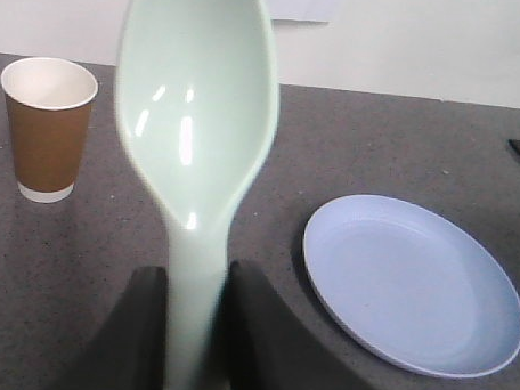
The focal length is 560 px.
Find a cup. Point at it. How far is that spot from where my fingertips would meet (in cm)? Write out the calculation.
Where the fingertips would meet: at (194, 301), depth ~ 12.0 cm
Cup: at (50, 90), depth ~ 57.5 cm
Ahead = object depth - fingertip depth = 57.5 - 12.0 = 45.5 cm
Right of the fingertips ~ -14.6 cm
Down from the fingertips ~ -10.1 cm
Straight-line distance = sqrt(ahead**2 + right**2 + down**2) = sqrt(45.5**2 + (-14.6)**2 + (-10.1)**2) = 48.8 cm
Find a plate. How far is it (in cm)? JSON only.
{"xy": [405, 281], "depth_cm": 59.3}
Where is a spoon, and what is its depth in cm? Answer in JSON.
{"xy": [197, 94], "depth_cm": 13.5}
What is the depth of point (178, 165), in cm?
12.8
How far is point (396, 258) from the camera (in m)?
0.617
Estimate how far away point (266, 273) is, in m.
0.573
